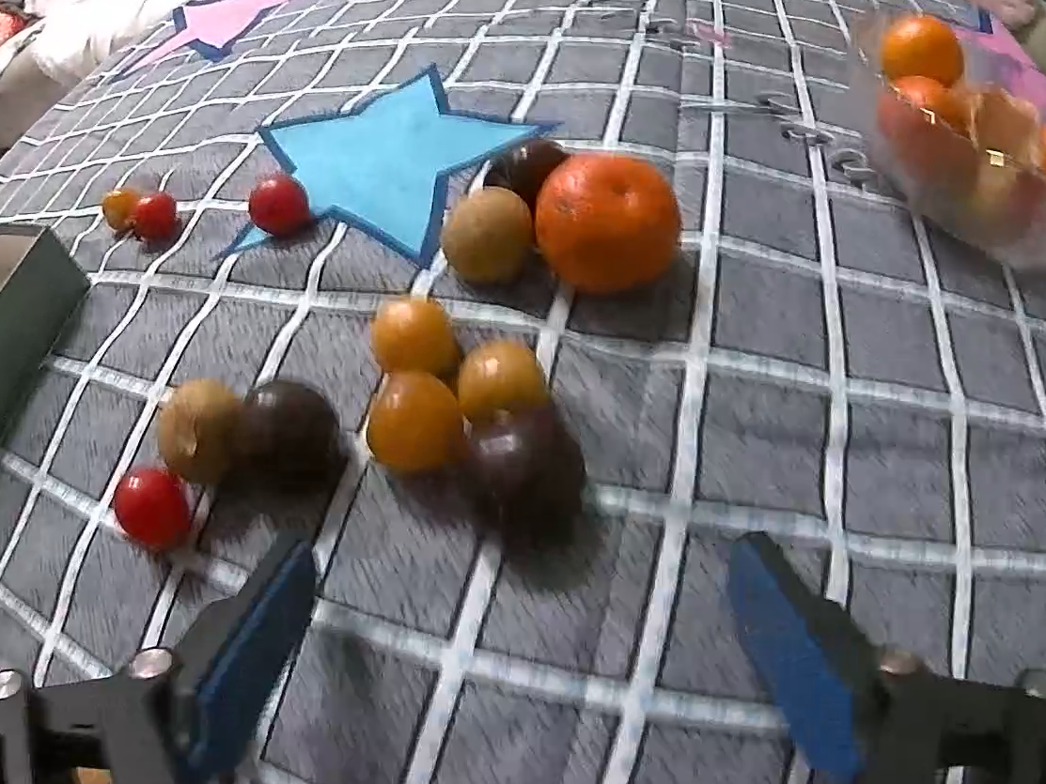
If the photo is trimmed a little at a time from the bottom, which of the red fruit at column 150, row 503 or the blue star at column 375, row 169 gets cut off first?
the red fruit

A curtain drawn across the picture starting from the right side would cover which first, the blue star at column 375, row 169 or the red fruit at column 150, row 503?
the blue star

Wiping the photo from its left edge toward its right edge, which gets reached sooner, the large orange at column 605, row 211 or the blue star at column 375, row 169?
the blue star

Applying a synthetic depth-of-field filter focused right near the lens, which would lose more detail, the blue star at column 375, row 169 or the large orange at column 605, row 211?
the blue star

